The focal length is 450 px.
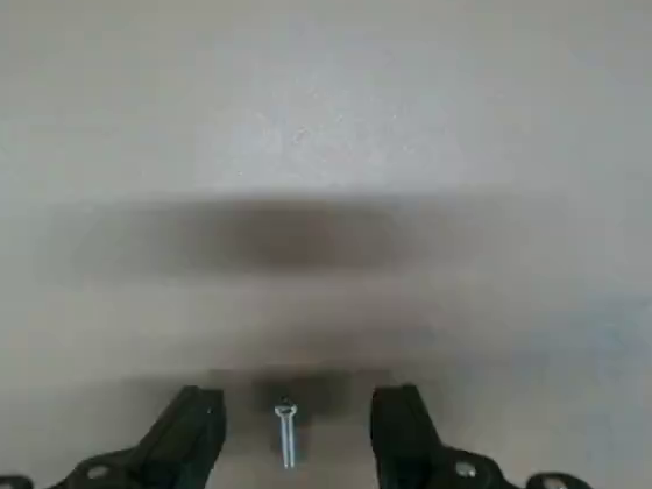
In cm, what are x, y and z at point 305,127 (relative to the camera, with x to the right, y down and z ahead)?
(-0.8, -4.3, 16.8)

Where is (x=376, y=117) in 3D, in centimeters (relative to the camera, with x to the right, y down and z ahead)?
(1.9, -4.7, 16.8)

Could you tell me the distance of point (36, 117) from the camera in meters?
0.165

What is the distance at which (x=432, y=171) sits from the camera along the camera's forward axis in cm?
17.1

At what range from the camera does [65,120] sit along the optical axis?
16.6 centimetres

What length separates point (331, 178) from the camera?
0.170 meters

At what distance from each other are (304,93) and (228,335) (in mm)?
96

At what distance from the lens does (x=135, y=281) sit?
0.565 ft

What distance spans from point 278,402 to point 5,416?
0.109 meters

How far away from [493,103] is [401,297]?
8.1 centimetres

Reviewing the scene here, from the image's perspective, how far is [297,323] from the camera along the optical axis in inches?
6.90

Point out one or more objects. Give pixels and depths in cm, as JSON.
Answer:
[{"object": "screw", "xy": [288, 432], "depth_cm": 17.8}]

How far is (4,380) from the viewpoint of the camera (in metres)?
0.175

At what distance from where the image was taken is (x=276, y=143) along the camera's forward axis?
0.168 meters

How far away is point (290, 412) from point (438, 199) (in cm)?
10.1
